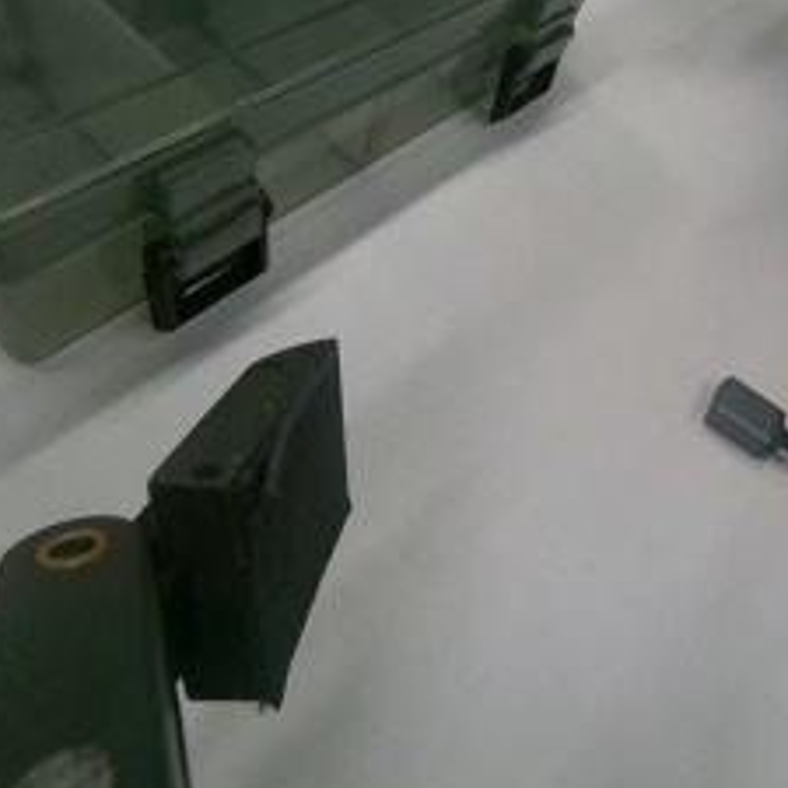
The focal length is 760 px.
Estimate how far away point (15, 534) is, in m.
0.13
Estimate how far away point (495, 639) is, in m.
0.15
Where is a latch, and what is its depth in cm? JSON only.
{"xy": [204, 253], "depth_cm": 14.6}
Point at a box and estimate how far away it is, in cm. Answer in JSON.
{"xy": [78, 120], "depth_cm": 12.6}
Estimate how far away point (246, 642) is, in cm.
7.2
